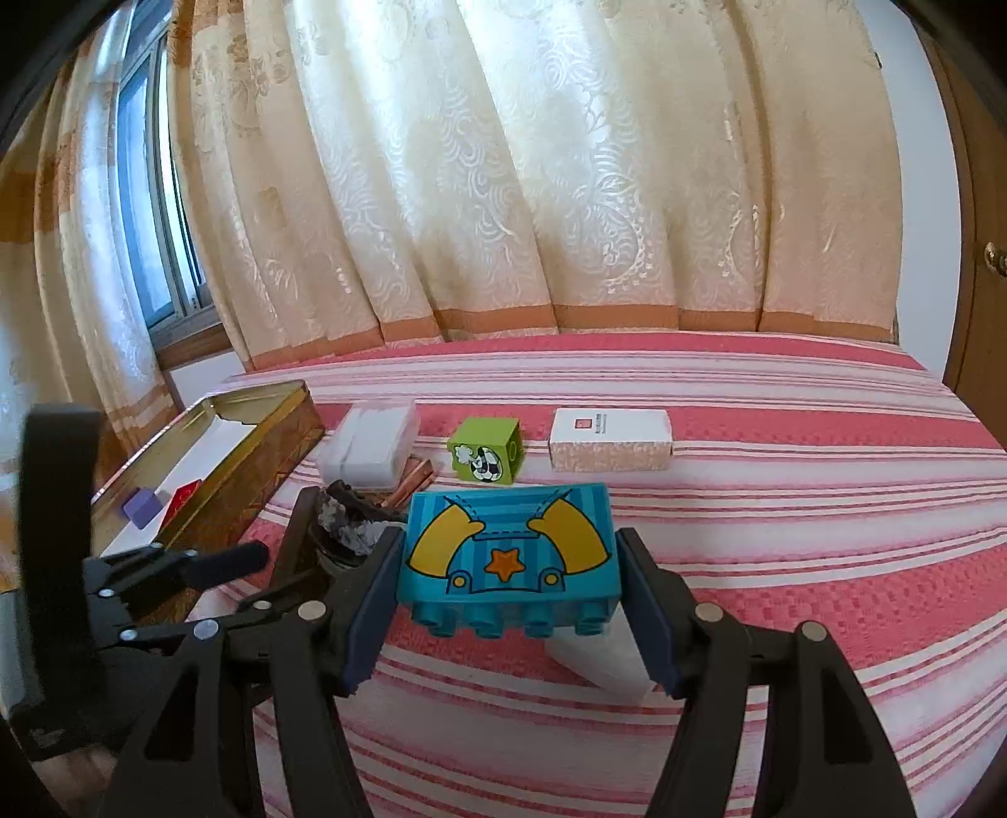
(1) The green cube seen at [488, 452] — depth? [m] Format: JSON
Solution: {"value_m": 0.238}
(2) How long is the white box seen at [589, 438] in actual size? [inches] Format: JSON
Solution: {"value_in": 3.0}
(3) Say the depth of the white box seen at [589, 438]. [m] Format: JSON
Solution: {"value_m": 0.235}
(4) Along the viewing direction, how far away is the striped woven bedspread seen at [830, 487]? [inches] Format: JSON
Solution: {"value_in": 7.3}
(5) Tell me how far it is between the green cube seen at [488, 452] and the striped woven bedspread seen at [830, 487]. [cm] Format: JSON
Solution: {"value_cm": 23.0}
